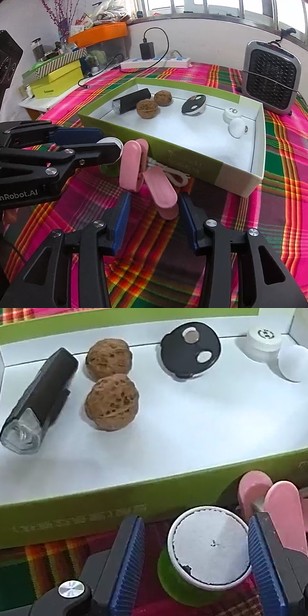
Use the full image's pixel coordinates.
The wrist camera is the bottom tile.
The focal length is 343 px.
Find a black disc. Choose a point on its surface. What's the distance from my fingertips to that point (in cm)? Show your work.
Where the fingertips would meet: at (194, 524), depth ≈ 13.1 cm
Black disc: at (189, 349), depth ≈ 22.2 cm
Forward = object depth − fingertip depth = 22.2 − 13.1 = 9.1 cm
Right of the fingertips ≈ -0.3 cm
Down from the fingertips ≈ -9.2 cm
Distance = √(forward² + right² + down²) = √(9.1² + (-0.3)² + (-9.2)²) = 12.9 cm
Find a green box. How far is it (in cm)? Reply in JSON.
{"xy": [141, 503], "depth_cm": 14.0}
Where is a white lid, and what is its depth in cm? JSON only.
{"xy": [209, 555], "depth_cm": 11.8}
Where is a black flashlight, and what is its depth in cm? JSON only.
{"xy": [40, 409], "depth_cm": 16.7}
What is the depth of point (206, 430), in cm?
19.9
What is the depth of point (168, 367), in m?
0.23
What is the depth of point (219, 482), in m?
0.15
